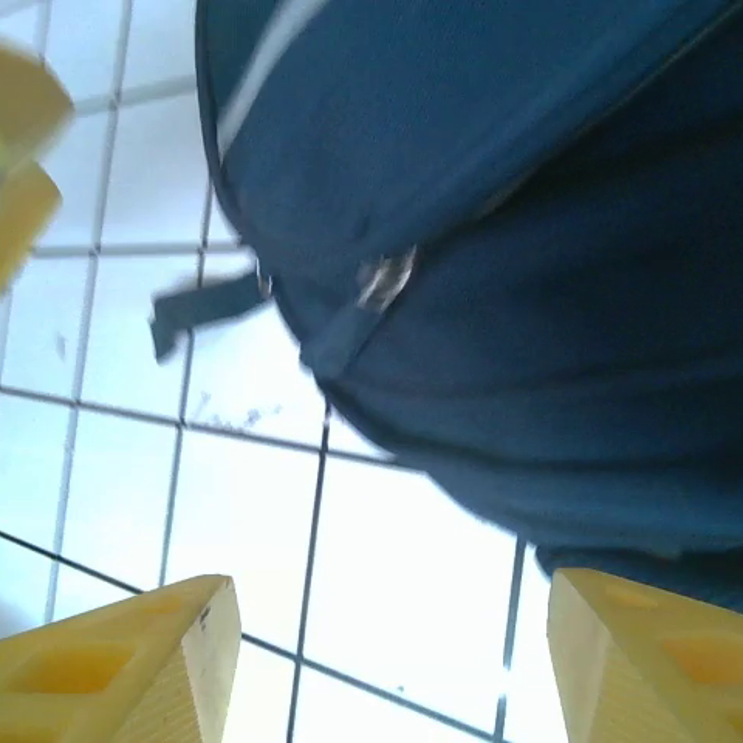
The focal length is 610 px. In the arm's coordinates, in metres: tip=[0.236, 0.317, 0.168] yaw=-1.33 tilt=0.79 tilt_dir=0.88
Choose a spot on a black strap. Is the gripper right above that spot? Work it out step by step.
Black strap: pixel (202, 310)
Going straight down, the gripper lands at: (608, 519)
Gap right in the picture ≈ -0.208 m
Gap up in the picture ≈ 0.109 m
Picture right, in the arm's axes = (cos(yaw), sin(yaw)) = (cos(-1.33), sin(-1.33)) = (0.238, -0.971)
Picture up, in the arm's axes = (-sin(yaw), cos(yaw)) = (0.971, 0.238)
Move = gap right · picture right + gap up · picture up = -0.208 · (0.238, -0.971) + 0.109 · (0.971, 0.238) = (0.056, 0.228) m
Goal = tip + move = (0.236, 0.317) + (0.056, 0.228) = (0.292, 0.545) m
Distance to move = √(0.056² + 0.228²) = 0.235 m
Lined up (within 0.02 m)? 0.235 ≥ 0.02, so no
